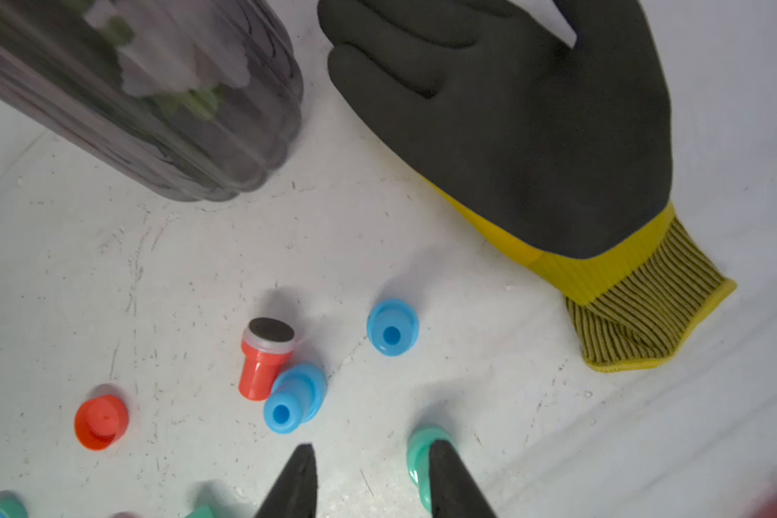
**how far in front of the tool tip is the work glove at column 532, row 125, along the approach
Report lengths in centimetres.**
11.5 centimetres.

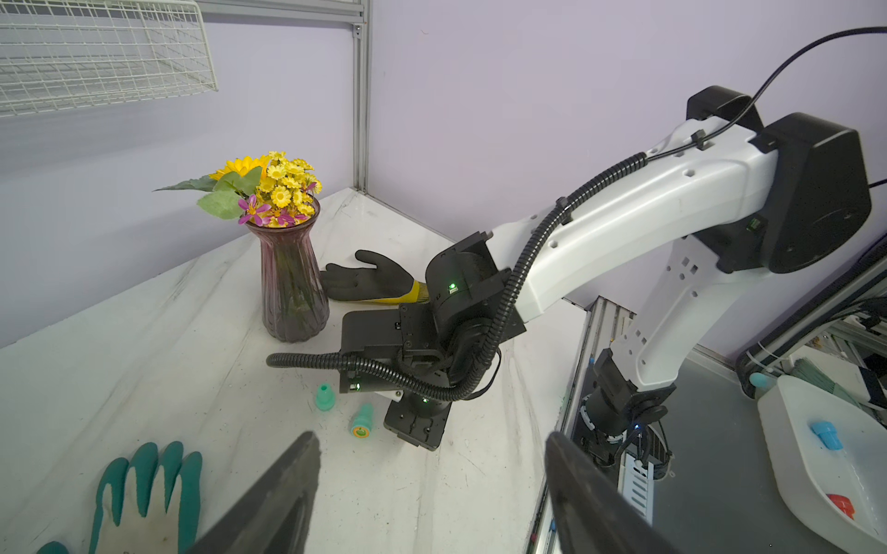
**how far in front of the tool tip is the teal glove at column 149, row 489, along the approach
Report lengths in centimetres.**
13.8 centimetres.

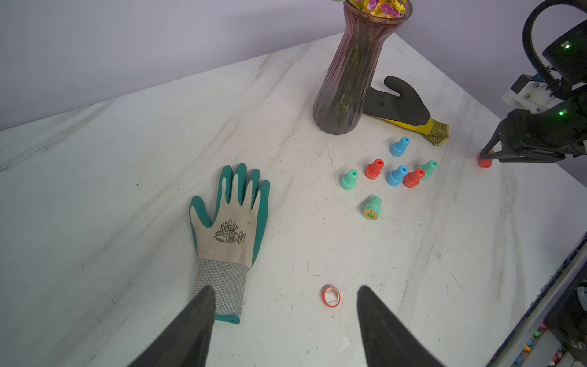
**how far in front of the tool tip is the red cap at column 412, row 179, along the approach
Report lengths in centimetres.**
28.8 centimetres.

